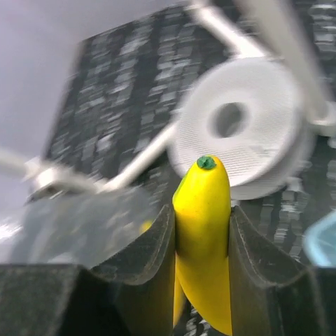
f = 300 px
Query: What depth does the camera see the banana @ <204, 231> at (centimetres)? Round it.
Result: 12 cm
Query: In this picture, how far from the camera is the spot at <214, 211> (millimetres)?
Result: 120 mm
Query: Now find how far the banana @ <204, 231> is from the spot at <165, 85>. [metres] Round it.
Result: 0.54 m
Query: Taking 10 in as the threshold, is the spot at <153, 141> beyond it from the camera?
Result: yes
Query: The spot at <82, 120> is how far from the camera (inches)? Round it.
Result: 31 in
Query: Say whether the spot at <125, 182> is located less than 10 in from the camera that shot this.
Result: no
